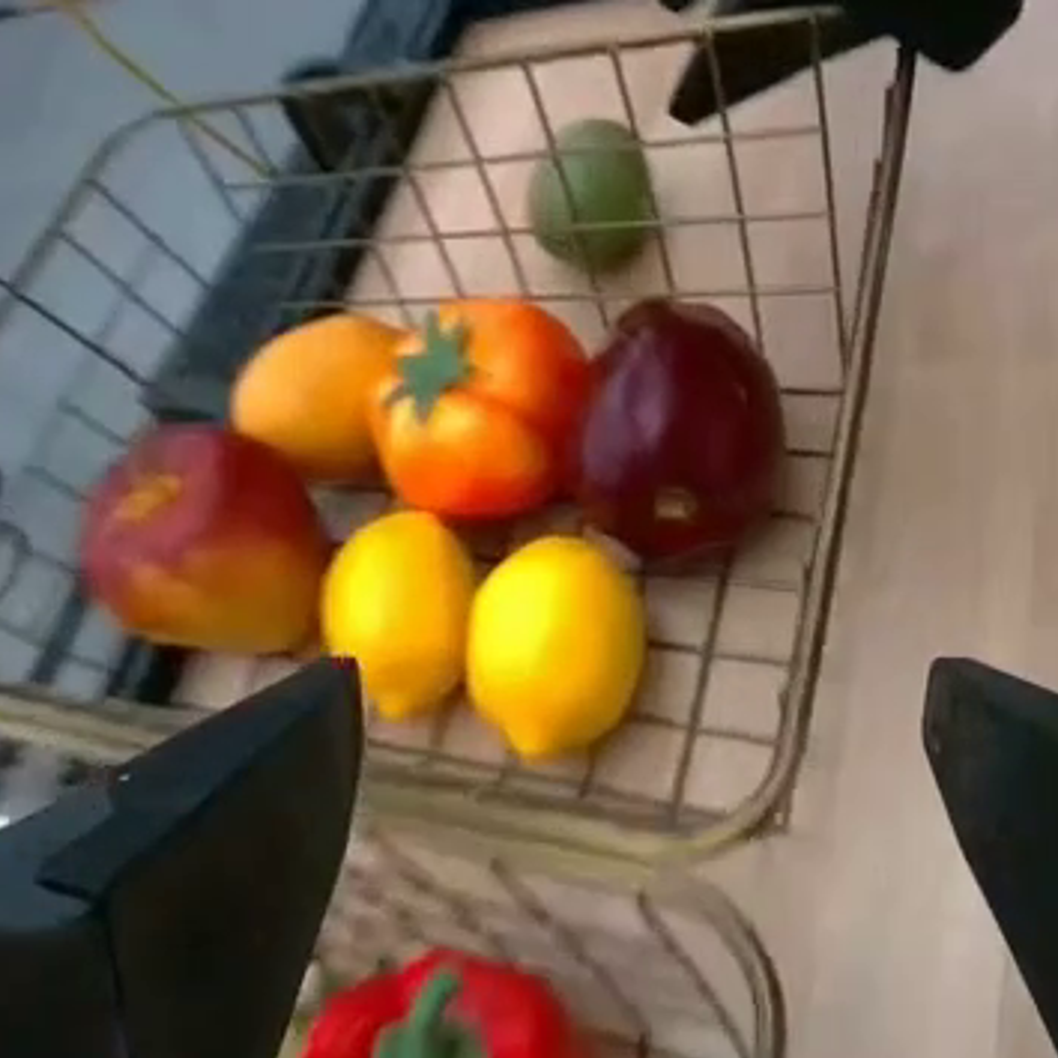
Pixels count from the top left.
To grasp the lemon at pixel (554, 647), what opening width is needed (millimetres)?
roughly 52 mm
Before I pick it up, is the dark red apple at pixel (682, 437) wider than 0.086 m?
no
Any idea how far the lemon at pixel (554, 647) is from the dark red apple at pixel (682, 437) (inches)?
Looks like 2.8 in.
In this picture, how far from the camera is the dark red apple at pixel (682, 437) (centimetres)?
The depth is 28.0 cm.
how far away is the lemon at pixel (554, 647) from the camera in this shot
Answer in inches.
10.8 in.
